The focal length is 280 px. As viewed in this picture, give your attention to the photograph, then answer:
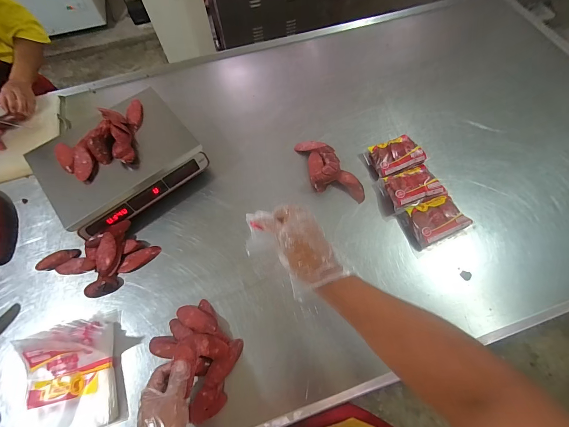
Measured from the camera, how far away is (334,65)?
979 millimetres

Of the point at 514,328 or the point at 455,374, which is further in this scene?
the point at 514,328

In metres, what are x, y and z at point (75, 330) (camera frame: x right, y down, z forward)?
(-0.425, 0.239, 0.569)

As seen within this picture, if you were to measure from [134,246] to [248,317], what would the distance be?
33.0cm

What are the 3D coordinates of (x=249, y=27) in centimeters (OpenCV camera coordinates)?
(-19.9, -105.2, 158.3)

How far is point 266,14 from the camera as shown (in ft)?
5.10

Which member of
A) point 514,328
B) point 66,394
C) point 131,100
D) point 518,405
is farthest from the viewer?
point 131,100

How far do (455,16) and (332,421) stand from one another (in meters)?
1.31

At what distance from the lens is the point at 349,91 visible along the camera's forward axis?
3.024 ft

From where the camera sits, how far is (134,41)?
7.250ft

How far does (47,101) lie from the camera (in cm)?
88.4

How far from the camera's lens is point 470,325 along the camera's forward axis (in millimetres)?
610

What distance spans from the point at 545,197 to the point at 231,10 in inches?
62.59

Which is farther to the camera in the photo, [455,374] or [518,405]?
[455,374]

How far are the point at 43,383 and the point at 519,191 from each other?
1166mm

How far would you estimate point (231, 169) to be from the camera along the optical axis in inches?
30.55

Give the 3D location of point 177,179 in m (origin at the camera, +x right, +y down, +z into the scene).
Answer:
(-0.276, -0.088, 0.719)

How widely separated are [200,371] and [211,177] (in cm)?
46.4

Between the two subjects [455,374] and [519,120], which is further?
[519,120]

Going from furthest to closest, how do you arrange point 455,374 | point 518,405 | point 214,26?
point 214,26 > point 455,374 > point 518,405

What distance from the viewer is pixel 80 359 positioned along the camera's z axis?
1.836ft

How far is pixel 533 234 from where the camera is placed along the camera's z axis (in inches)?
26.93

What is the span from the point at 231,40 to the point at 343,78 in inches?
38.85
